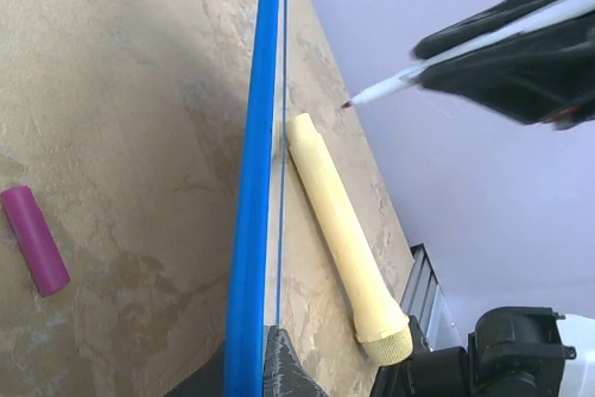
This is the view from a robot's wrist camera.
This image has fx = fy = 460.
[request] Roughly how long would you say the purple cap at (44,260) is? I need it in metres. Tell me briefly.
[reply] That's around 0.041 metres.
